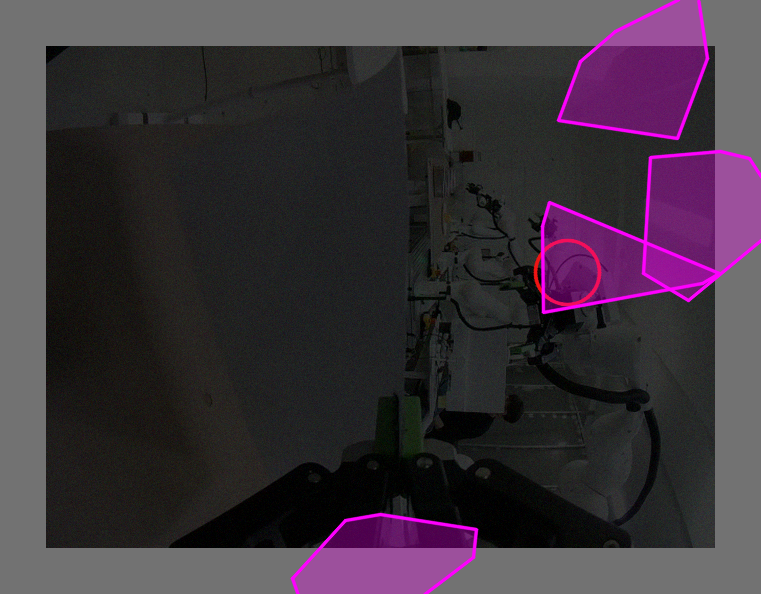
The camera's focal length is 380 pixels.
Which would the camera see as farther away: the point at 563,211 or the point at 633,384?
The point at 563,211

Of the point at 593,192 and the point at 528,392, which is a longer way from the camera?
The point at 528,392

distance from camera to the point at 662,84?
1.84 metres

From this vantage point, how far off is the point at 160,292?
0.26 metres

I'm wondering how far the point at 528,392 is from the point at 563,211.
2.28 metres

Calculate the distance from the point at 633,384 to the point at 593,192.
3.86 metres

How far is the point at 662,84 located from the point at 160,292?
3.19 metres

